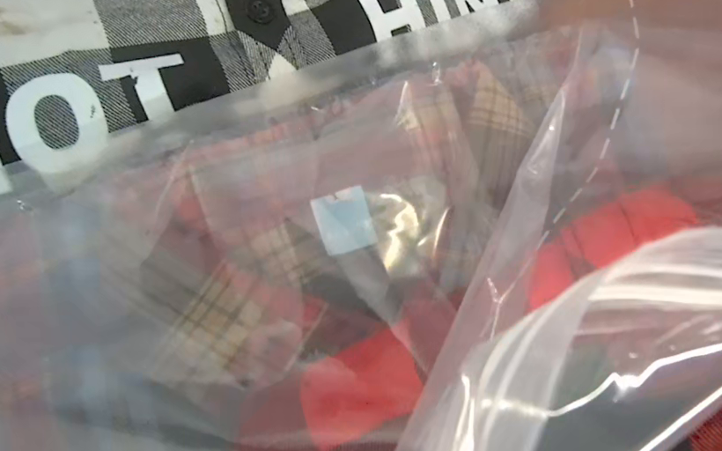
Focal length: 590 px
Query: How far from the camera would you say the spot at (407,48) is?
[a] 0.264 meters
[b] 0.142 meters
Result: [a]
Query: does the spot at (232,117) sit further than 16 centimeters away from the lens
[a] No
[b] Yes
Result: [b]
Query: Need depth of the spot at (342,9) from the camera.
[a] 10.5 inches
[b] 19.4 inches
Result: [a]
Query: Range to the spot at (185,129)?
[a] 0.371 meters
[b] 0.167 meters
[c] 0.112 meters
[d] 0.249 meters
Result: [d]
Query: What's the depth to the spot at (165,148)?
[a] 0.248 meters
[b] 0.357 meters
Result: [a]
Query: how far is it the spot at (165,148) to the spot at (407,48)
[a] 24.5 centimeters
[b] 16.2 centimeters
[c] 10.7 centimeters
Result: [c]
